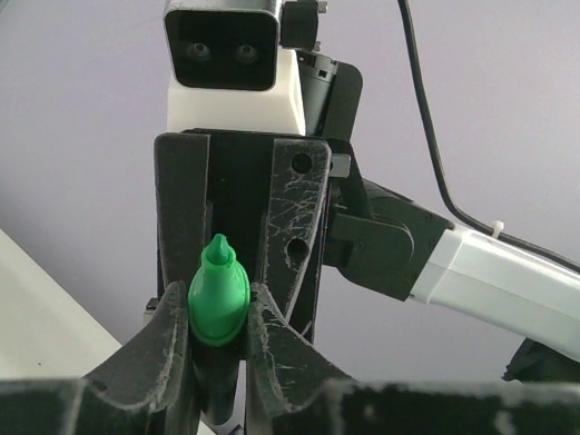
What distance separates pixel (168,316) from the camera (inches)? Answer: 4.4 inches or so.
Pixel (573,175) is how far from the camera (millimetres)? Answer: Estimated at 692 millimetres.
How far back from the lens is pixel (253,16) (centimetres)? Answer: It's roughly 16.6 centimetres from the lens.
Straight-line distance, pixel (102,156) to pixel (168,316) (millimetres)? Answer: I get 664 millimetres.
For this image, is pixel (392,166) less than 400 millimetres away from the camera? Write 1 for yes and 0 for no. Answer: 0
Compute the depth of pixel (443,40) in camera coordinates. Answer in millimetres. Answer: It's 691 millimetres away.
